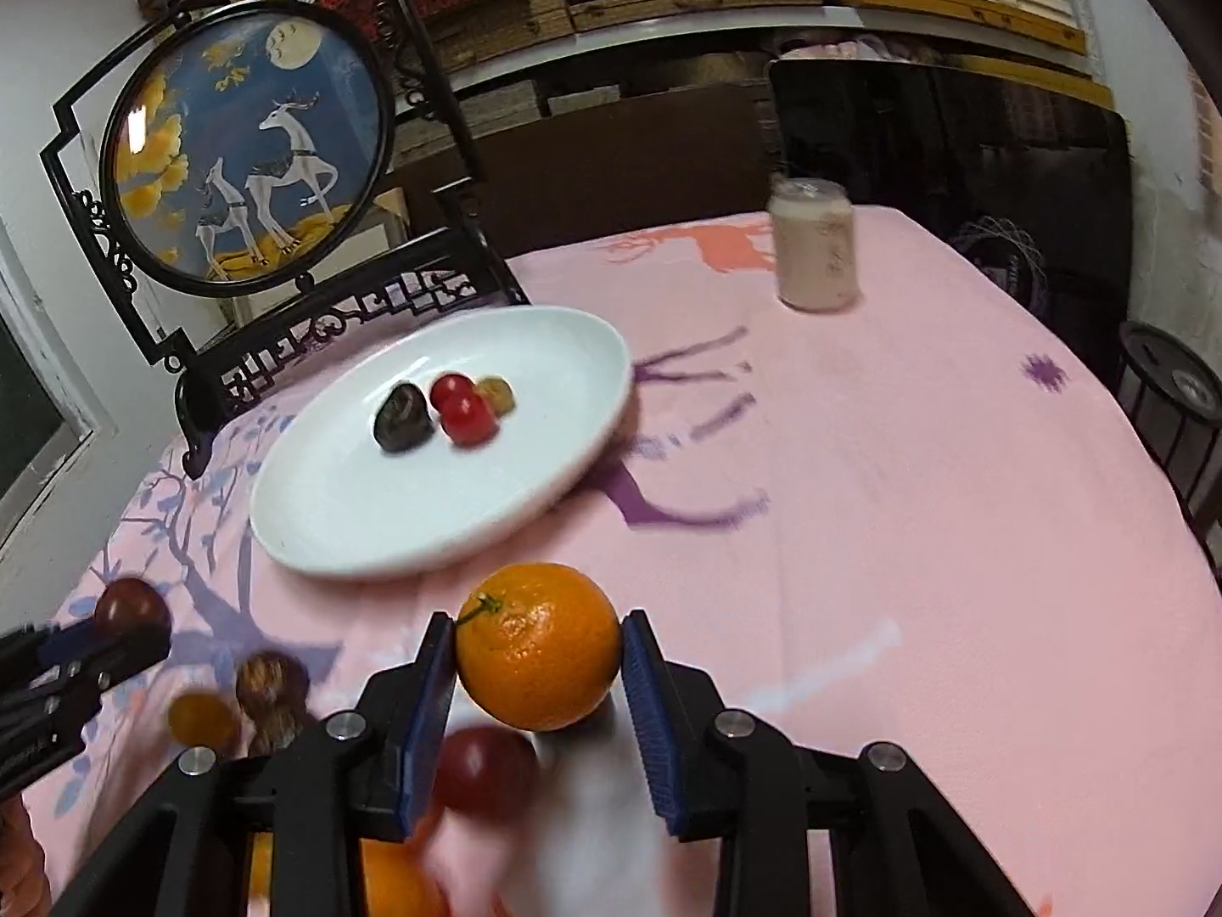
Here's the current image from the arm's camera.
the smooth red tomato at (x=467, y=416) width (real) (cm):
3
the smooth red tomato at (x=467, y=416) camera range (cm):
30
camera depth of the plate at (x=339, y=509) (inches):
12
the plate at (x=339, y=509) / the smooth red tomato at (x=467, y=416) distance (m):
0.10
